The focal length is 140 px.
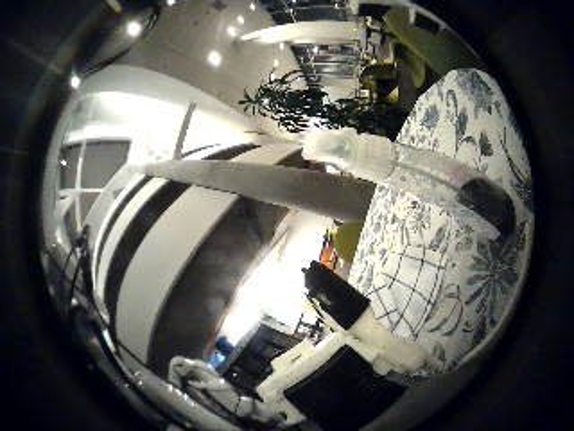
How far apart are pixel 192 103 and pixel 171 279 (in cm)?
453.7

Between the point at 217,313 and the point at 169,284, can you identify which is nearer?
the point at 169,284

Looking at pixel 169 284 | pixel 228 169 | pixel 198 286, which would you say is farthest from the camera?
pixel 228 169

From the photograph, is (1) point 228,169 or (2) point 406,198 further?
(1) point 228,169

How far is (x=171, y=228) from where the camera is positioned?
1.791 m

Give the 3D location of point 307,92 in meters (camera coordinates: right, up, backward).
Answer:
(0.254, 1.362, -1.229)

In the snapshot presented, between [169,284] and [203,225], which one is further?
[203,225]

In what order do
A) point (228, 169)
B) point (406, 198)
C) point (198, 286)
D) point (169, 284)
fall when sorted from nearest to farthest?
point (406, 198)
point (169, 284)
point (198, 286)
point (228, 169)

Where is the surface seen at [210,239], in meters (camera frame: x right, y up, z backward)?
(-1.072, -0.399, -1.801)

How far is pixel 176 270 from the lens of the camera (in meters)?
1.369

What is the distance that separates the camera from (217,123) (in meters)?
4.201

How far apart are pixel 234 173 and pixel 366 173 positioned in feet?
7.620

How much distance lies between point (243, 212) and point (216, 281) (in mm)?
1302

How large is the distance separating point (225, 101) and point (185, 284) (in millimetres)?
4660

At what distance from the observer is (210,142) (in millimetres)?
4389

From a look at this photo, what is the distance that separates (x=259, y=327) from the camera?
9.958 feet

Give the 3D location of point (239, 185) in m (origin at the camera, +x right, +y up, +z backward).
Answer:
(-0.738, 0.421, -2.123)

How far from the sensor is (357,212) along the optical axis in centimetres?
157.6

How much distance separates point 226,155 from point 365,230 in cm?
482.6

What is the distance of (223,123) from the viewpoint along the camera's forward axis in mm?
4326

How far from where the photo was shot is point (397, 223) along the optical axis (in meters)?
0.327

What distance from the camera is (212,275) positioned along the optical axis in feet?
6.431

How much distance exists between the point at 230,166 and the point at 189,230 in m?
1.253
